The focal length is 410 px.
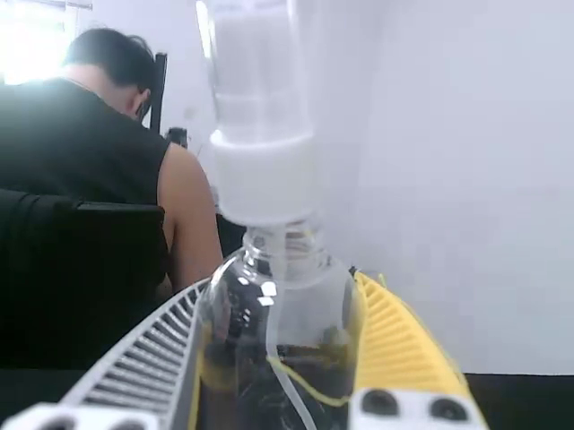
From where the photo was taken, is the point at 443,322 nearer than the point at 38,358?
No

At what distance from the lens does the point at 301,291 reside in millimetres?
100

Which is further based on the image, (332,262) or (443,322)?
(443,322)

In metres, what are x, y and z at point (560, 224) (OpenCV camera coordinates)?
(0.557, 0.029, 0.802)

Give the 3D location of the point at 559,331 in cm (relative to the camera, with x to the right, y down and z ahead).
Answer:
(54.1, 23.4, 77.9)

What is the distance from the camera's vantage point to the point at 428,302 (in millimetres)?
1150

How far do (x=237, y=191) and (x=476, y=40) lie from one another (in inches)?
47.06

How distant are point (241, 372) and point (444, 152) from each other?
3.802 ft

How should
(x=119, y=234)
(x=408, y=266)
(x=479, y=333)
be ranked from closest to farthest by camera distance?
1. (x=119, y=234)
2. (x=479, y=333)
3. (x=408, y=266)

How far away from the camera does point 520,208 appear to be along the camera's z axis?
892 mm

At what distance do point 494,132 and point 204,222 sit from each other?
74.4cm

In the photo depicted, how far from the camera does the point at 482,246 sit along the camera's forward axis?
979 mm

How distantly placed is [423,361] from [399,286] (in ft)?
4.141

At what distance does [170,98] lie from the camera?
1.669 metres

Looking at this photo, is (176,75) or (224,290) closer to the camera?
(224,290)

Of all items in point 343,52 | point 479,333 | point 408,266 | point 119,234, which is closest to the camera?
point 119,234

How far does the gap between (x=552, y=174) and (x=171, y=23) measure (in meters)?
1.414

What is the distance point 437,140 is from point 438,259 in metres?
0.340

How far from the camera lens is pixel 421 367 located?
9.0cm

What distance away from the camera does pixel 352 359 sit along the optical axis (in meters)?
0.102

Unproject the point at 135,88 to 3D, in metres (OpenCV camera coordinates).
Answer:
(-0.269, -0.232, 0.782)

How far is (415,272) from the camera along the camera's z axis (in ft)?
3.977

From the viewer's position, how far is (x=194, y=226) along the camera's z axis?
0.651m
